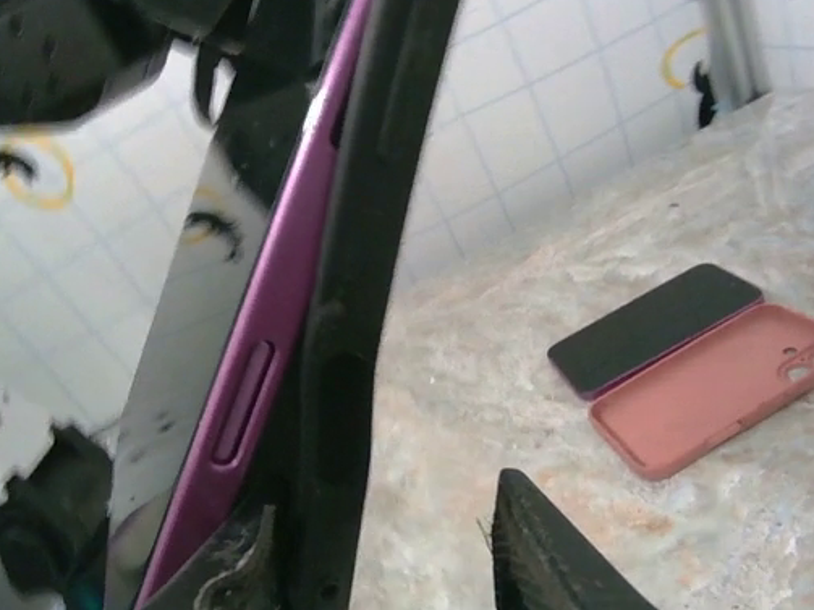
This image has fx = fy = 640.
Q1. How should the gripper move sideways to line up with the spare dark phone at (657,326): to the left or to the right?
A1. Right.

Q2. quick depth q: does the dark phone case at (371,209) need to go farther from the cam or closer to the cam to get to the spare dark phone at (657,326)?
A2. Farther.

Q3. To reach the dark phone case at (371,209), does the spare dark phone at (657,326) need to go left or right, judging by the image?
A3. Left.

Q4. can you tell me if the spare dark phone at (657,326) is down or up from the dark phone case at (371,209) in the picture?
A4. Down.

